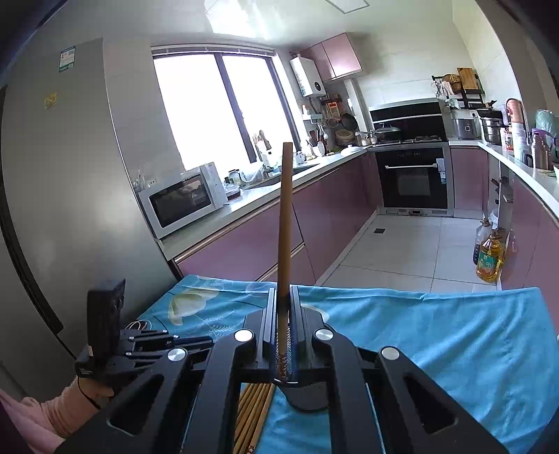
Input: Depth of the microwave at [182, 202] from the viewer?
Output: Approx. 94.0 centimeters
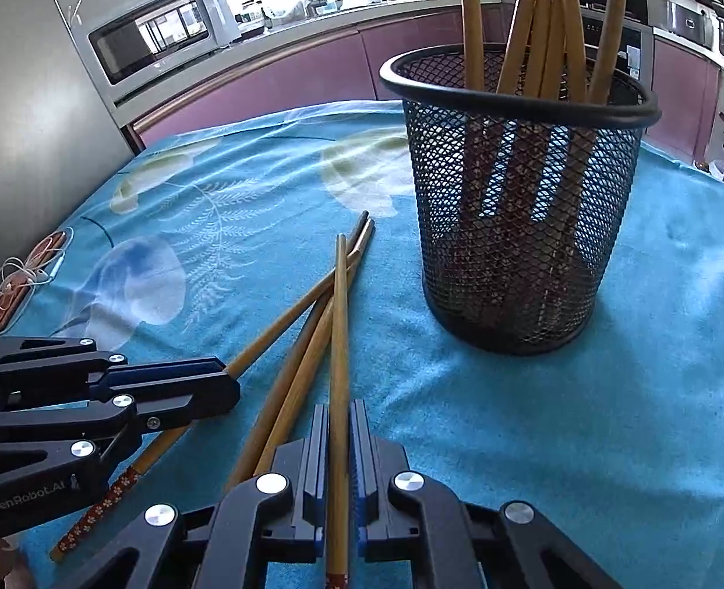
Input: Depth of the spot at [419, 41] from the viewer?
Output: Approx. 109.4 centimeters
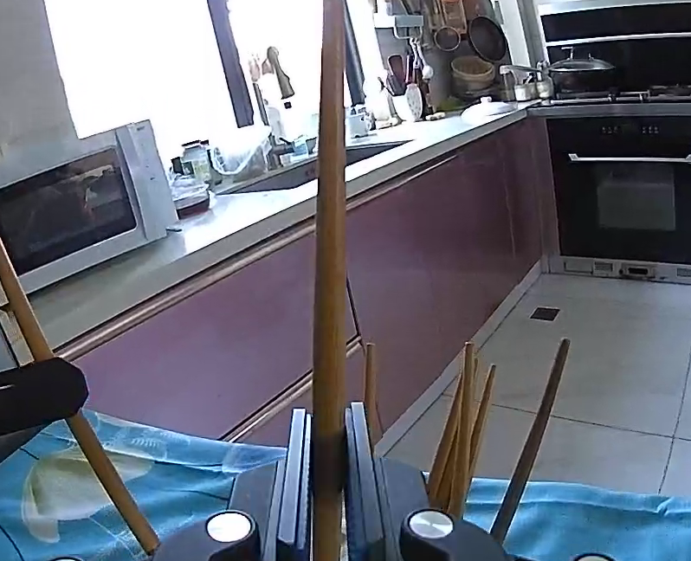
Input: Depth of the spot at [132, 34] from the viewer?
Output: Approx. 146.6 centimeters
